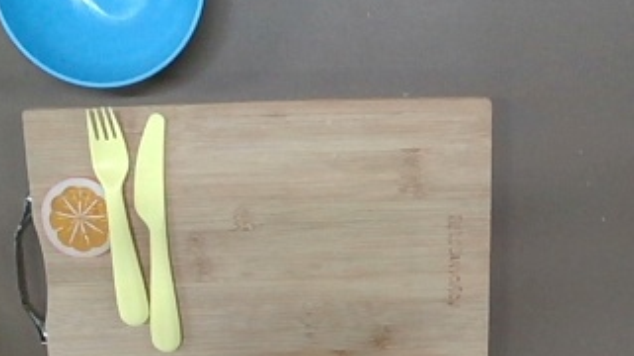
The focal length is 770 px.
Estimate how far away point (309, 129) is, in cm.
53.9
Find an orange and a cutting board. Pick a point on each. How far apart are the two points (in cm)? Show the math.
Orange: at (78, 226), depth ≈ 54.5 cm
Cutting board: at (330, 222), depth ≈ 55.3 cm
Gap in the image plane ≈ 18.0 cm
Depth gap = 55.3 - 54.5 = 0.8 cm
Total distance = sqrt(gap in the image plane^2 + depth gap^2) = sqrt(18.0^2 + 0.8^2) = 18.0 cm
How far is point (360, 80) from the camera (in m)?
0.55
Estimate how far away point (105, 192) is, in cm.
53.8
